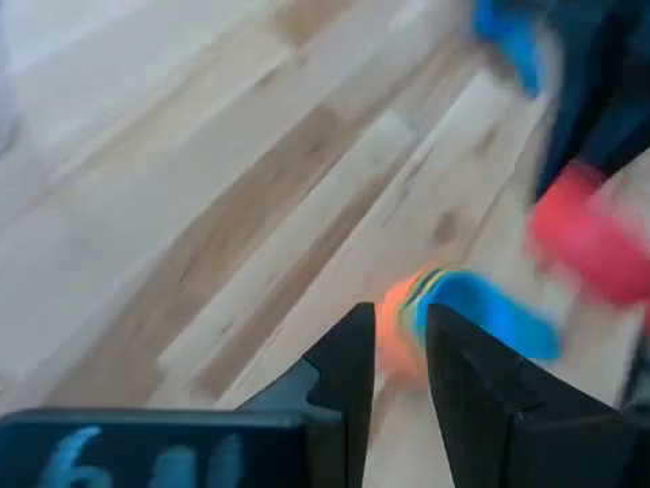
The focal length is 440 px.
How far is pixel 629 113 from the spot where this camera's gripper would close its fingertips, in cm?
13.0

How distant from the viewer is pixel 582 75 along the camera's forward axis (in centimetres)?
16.3

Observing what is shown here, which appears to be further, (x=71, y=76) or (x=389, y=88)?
(x=389, y=88)

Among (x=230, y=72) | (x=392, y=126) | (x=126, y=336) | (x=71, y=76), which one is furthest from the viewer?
(x=392, y=126)

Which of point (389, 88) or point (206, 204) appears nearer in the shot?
point (206, 204)

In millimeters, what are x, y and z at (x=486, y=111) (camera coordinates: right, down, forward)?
(168, -137, 442)

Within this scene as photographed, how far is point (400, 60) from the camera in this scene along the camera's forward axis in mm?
413

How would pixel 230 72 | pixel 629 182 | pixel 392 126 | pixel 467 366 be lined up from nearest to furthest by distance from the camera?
pixel 467 366 < pixel 230 72 < pixel 392 126 < pixel 629 182

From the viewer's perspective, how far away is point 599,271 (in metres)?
0.151

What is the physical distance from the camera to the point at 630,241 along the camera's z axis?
0.148 meters

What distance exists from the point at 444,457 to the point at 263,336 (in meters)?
0.165

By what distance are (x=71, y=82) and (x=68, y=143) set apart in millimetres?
43

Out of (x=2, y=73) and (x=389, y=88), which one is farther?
(x=389, y=88)

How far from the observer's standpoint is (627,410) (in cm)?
39.6

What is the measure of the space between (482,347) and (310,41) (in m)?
0.358

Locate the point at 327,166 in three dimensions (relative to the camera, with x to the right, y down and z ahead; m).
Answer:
(0.002, -0.061, 0.349)

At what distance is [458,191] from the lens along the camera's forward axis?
396mm

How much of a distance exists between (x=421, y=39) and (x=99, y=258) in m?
0.352

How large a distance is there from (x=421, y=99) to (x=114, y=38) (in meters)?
0.254

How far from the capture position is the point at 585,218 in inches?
6.04

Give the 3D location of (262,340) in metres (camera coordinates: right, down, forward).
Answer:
(-0.041, 0.064, 0.293)

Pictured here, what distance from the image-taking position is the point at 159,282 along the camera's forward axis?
0.280 m

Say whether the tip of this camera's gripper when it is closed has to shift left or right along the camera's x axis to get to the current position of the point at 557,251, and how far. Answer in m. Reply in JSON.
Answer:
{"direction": "right", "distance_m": 0.067}

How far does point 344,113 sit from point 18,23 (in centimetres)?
22.3

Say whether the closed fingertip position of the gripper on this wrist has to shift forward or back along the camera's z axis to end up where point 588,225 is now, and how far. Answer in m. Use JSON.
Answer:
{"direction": "forward", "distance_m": 0.044}

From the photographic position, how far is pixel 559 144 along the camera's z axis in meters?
0.175

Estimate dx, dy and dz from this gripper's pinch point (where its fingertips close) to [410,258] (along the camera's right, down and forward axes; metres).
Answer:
(0.051, -0.008, 0.248)
